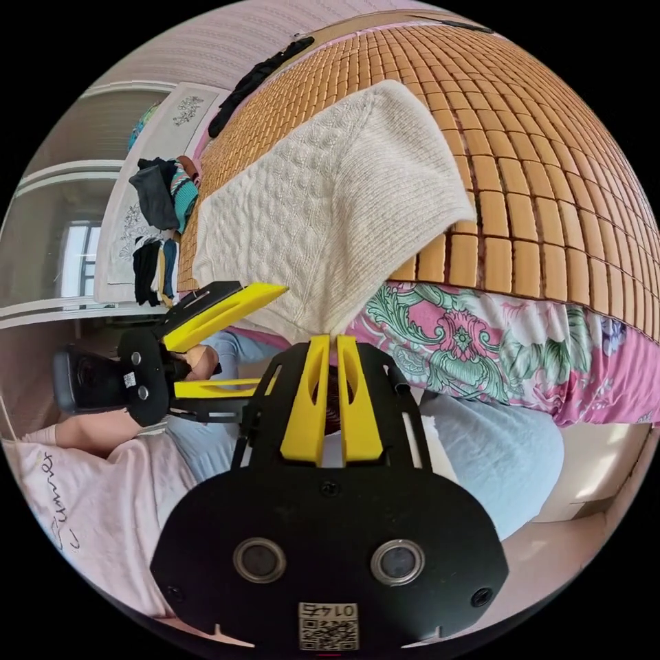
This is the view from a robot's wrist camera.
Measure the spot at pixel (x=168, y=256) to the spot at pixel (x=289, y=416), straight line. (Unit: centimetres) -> roughly 108.4 centimetres
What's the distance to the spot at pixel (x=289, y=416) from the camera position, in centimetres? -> roughly 6.9 centimetres
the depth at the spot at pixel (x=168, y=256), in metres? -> roughly 0.690 metres
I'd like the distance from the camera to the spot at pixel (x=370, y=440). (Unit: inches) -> roughly 2.4 inches
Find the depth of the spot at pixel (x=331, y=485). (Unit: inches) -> roughly 1.8 inches
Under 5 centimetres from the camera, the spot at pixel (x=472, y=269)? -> no
